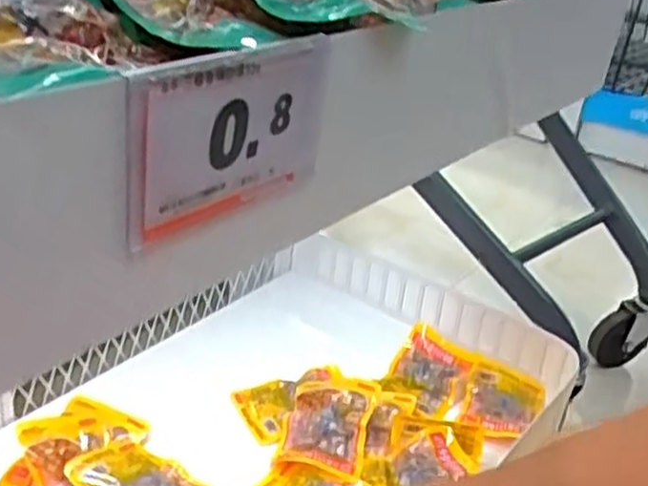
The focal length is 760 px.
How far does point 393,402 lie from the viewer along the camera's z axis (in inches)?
29.64

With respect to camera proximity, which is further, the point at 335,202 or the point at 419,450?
the point at 419,450

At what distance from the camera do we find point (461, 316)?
2.808ft

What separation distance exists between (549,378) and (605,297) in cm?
51.6

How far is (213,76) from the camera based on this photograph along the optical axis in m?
0.255

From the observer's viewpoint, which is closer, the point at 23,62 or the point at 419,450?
the point at 23,62

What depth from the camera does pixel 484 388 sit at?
0.785m

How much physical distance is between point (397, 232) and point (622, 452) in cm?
84.6

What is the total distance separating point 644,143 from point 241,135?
152.2 cm

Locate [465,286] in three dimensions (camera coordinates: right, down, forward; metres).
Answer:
(0.235, 0.073, 1.268)

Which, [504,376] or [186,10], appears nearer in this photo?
[186,10]

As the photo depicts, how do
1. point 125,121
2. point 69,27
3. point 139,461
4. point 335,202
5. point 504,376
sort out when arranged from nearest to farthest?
point 125,121 → point 69,27 → point 335,202 → point 139,461 → point 504,376

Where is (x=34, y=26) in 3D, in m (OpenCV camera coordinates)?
(-0.097, -0.073, 0.257)

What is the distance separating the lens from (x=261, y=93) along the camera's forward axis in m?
0.279

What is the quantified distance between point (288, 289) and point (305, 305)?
32mm

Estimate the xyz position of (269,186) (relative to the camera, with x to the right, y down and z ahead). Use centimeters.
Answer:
(-2.2, -2.2, 30.5)

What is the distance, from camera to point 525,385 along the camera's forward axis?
80.2 centimetres

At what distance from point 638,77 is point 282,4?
0.526 meters

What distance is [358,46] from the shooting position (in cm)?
32.8

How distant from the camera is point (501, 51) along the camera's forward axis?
1.784 ft

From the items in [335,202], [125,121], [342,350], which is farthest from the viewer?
[342,350]

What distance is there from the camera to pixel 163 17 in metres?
0.297

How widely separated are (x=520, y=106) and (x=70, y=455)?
51.3cm
